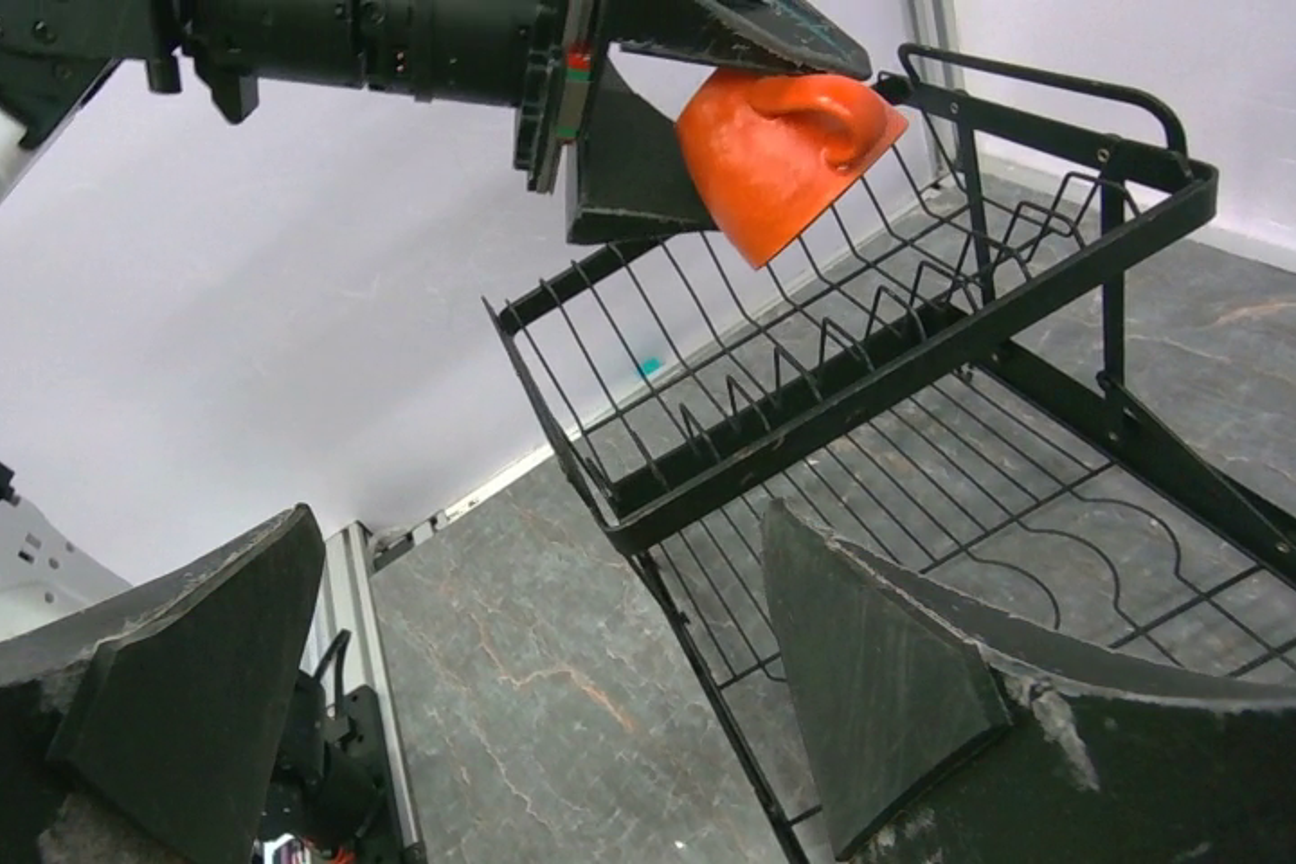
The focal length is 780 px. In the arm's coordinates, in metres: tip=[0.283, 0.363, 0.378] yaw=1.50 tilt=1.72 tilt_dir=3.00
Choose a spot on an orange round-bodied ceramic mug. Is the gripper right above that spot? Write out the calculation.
Orange round-bodied ceramic mug: at (782, 146)
Where the gripper would land: below the picture
Gap right in the picture ≈ 0.074 m
Gap up in the picture ≈ 0.132 m
Picture right, in the arm's axes = (cos(yaw), sin(yaw)) = (cos(1.50), sin(1.50)) = (0.071, 0.997)
Picture up, in the arm's axes = (-sin(yaw), cos(yaw)) = (-0.997, 0.071)
Move = gap right * picture right + gap up * picture up = 0.074 * (0.071, 0.997) + 0.132 * (-0.997, 0.071) = (-0.126, 0.083) m
Goal = tip + move = (0.283, 0.363) + (-0.126, 0.083) = (0.157, 0.446) m
Length of the move = sqrt((-0.126)^2 + 0.083^2) = 0.151 m
Lined up (within 0.02 m)? 0.151 >= 0.02, so no
